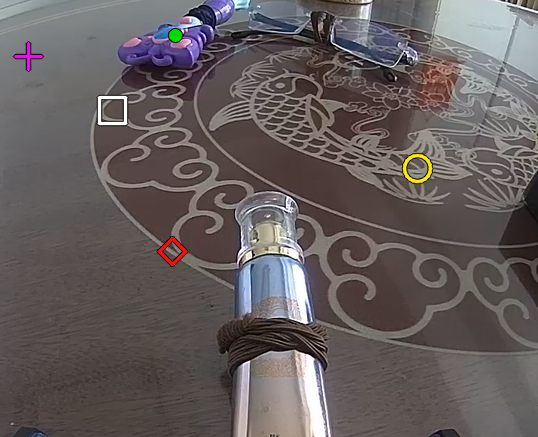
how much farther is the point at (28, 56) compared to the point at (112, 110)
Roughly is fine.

0.08 metres

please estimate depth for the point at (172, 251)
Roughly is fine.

0.16 metres

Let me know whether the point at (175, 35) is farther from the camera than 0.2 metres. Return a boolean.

true

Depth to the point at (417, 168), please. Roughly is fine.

0.20 metres

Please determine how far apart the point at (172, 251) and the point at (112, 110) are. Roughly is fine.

0.12 metres

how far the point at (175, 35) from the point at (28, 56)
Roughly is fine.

0.14 metres

